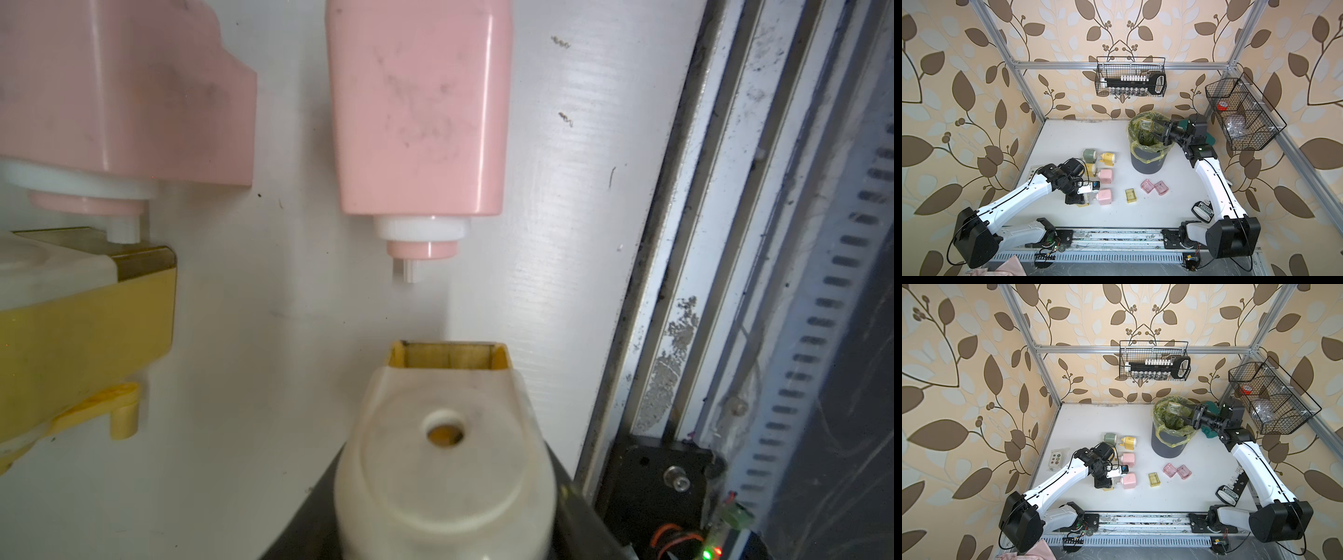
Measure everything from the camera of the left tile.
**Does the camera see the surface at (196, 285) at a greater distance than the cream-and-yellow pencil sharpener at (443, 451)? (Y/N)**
Y

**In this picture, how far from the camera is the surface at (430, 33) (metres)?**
0.083m

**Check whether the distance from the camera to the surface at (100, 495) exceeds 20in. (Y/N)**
N

